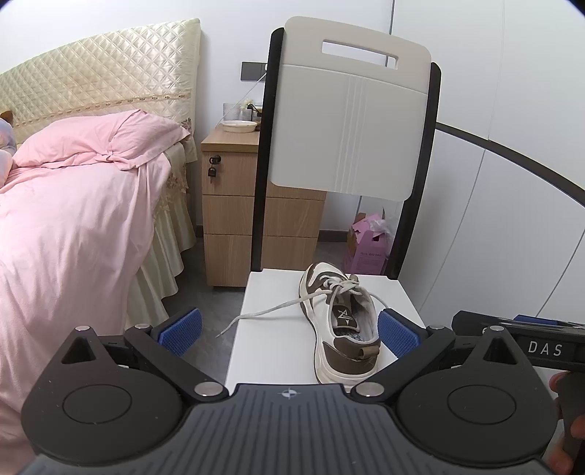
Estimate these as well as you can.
| farther from viewpoint the spot at pixel [243, 175] vs the spot at pixel [57, 306] | The spot at pixel [243, 175]. |
| the spot at pixel [103, 411] or the spot at pixel [435, 219] in front | The spot at pixel [103, 411]. |
| Euclidean the spot at pixel [285, 255]–the spot at pixel [57, 306] | 31.0 inches. |
| the spot at pixel [177, 158] to the spot at pixel [435, 219] straight line | 35.2 inches. |
